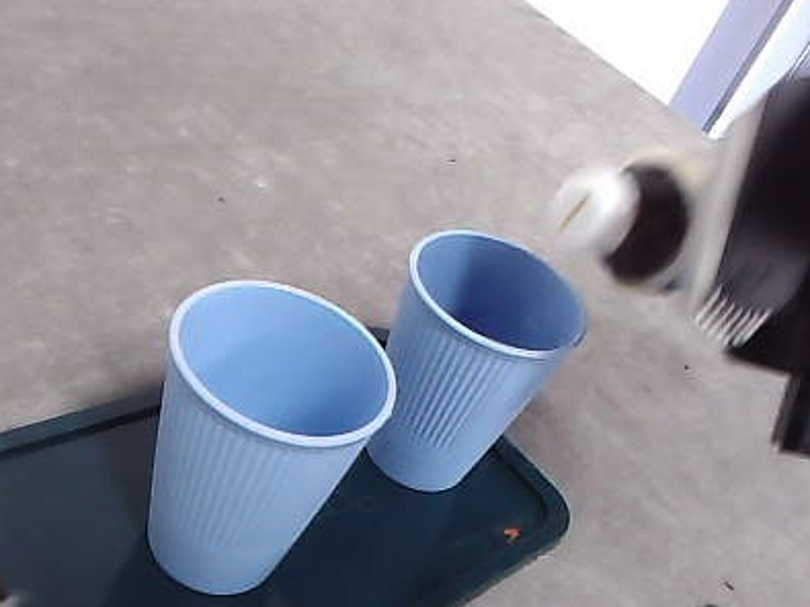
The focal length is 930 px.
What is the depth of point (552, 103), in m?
0.885
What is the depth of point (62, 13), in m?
0.689
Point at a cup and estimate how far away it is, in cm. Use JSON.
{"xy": [279, 388], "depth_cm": 37.8}
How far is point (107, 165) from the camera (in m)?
0.574
